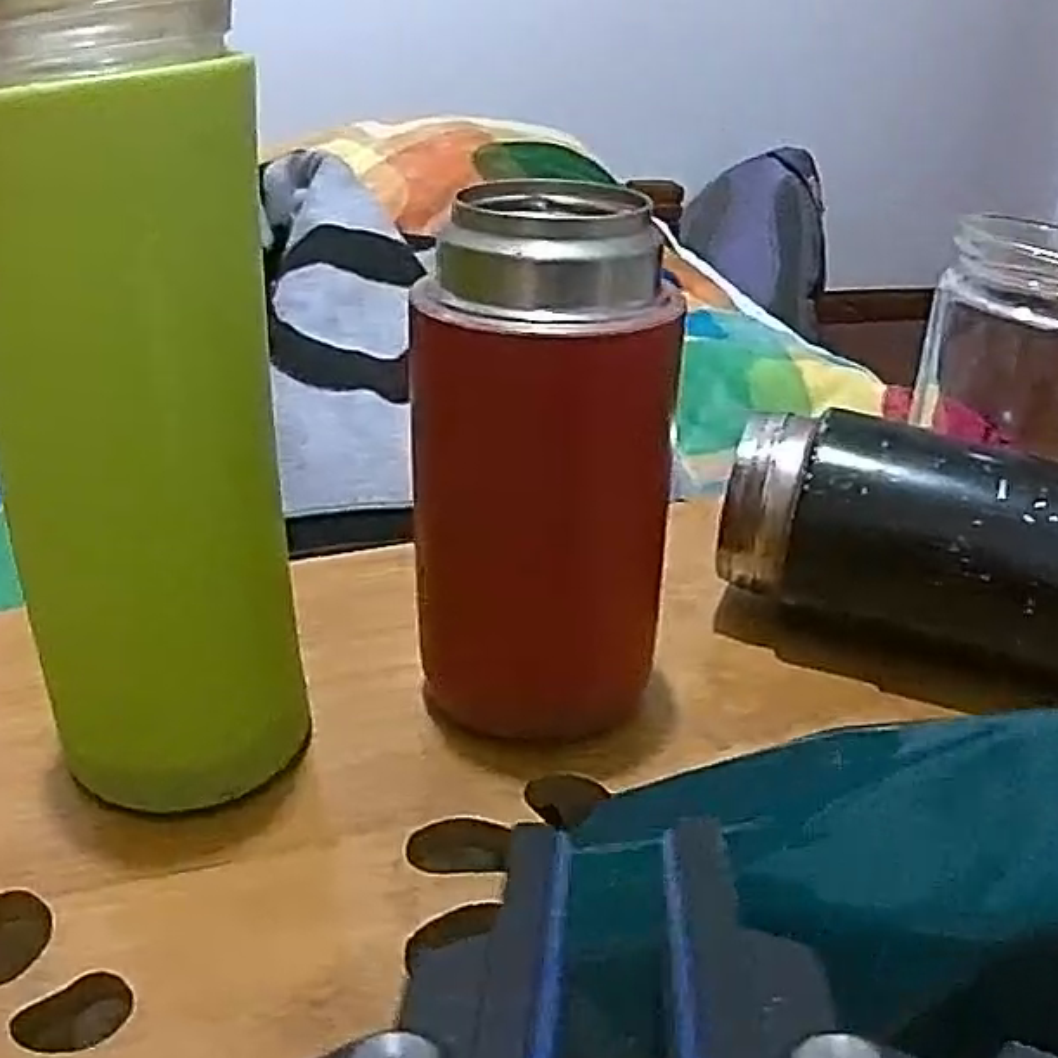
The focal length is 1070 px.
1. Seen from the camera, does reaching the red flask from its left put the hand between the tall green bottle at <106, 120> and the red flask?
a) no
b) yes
b
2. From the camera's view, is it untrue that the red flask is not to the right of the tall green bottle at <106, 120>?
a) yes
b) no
a
